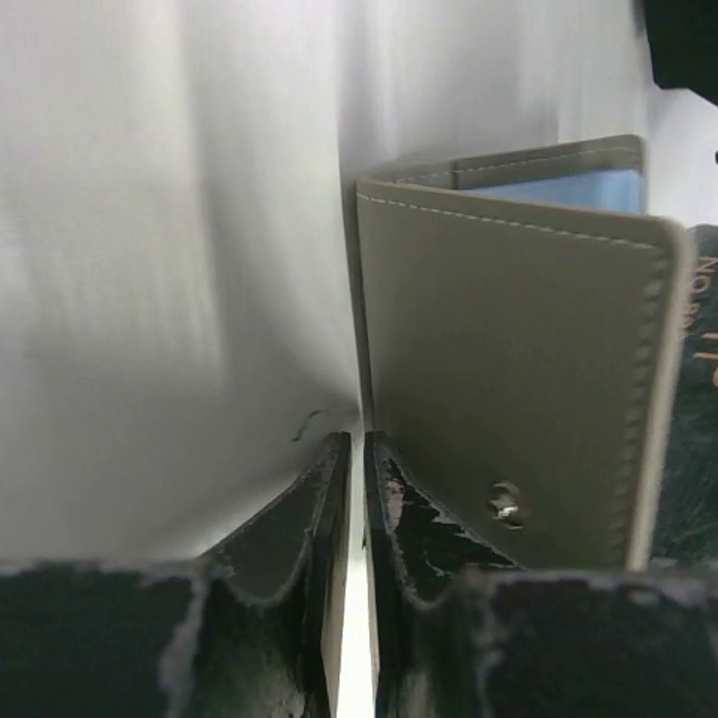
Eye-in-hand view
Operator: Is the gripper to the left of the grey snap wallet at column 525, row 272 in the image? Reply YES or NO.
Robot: YES
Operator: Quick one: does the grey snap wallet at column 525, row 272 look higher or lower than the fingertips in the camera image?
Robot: higher
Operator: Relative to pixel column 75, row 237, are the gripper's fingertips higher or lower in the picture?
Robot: lower
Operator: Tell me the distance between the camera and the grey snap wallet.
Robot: 0.095 meters
